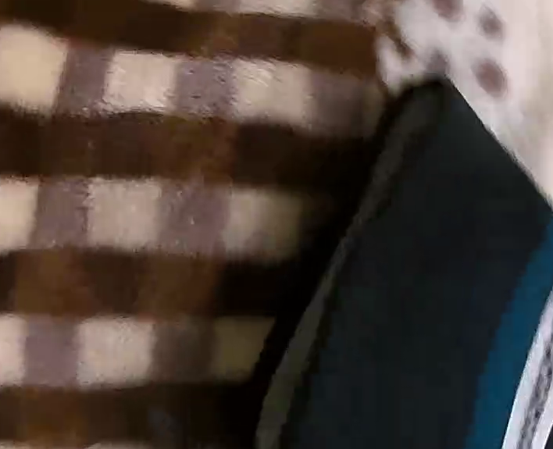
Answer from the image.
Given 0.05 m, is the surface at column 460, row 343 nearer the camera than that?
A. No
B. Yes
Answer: A.
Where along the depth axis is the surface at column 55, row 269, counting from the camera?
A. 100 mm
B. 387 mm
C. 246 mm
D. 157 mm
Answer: A.
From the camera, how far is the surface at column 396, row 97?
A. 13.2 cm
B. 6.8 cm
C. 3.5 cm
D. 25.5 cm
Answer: A.
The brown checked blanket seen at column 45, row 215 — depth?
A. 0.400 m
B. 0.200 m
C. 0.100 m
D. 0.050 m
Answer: C.
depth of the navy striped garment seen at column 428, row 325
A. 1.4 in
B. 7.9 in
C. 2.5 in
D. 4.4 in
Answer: D.
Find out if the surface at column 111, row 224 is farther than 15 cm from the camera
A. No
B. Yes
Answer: A.
